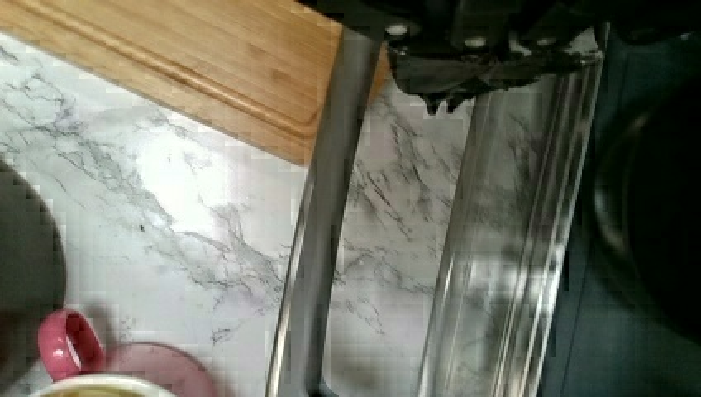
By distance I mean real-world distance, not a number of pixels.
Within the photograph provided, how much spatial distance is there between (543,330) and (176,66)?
10.63 inches

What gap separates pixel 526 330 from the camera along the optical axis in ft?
1.03

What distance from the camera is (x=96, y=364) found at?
0.28 metres

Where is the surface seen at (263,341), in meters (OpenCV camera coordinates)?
(-0.061, 0.095, 0.328)

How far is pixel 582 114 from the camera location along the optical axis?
325 mm

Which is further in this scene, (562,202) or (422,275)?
(422,275)

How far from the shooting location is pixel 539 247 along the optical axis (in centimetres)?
32.0

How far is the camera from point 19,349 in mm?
296

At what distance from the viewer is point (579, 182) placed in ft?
1.05

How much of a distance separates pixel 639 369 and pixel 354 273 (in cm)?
20.1

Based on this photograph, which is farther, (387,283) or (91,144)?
(387,283)

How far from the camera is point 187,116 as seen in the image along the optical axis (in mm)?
319

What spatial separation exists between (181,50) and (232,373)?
7.91 inches

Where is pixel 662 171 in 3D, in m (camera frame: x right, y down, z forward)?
(0.165, -0.012, 0.279)

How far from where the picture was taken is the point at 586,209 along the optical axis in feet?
1.03

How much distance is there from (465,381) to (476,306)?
4.9 cm

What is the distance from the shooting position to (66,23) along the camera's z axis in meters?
0.29

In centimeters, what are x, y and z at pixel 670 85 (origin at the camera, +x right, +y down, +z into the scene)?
(21.1, -7.3, 34.6)

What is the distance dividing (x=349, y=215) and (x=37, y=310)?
194 mm

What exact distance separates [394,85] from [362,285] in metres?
0.14
